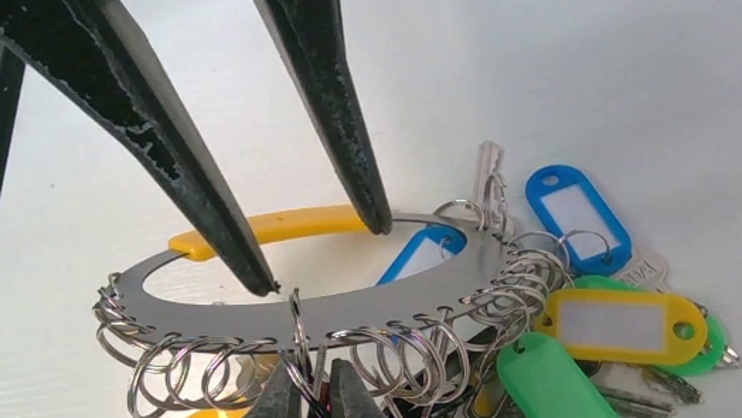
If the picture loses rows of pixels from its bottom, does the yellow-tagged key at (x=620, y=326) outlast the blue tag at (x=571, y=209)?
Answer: no
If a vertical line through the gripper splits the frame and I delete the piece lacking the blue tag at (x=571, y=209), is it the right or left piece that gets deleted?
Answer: left
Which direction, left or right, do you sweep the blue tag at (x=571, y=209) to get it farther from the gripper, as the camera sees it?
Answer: right
